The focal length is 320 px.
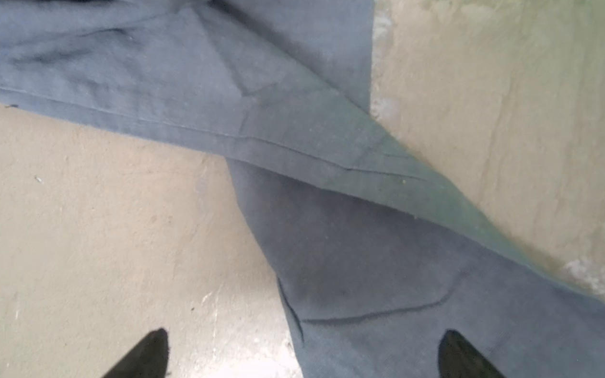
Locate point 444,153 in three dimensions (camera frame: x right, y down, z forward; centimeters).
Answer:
(5.8, -1.4, 13.3)

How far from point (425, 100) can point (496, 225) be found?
55 mm

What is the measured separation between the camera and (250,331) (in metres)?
0.149

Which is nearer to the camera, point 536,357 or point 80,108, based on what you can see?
point 536,357

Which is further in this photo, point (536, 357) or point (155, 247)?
point (155, 247)

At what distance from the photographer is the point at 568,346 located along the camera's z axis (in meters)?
0.129

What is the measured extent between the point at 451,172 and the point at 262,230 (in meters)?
0.084

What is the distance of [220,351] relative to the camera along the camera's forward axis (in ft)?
0.499

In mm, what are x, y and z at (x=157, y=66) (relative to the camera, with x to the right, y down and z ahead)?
(-66, -52, 145)

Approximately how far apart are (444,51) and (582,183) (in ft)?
0.235

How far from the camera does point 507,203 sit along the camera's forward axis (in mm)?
130

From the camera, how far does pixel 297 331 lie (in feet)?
0.479

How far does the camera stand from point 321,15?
0.452ft

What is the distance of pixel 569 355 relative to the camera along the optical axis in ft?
0.423

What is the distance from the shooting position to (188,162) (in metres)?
0.151

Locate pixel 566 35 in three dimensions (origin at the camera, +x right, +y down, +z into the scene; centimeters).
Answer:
(10.3, -5.6, 12.4)

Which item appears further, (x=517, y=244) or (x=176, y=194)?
(x=176, y=194)

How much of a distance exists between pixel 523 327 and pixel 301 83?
0.421ft

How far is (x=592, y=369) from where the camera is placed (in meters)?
0.128

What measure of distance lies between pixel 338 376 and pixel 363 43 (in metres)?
0.134

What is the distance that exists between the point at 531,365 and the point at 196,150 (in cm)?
16.3
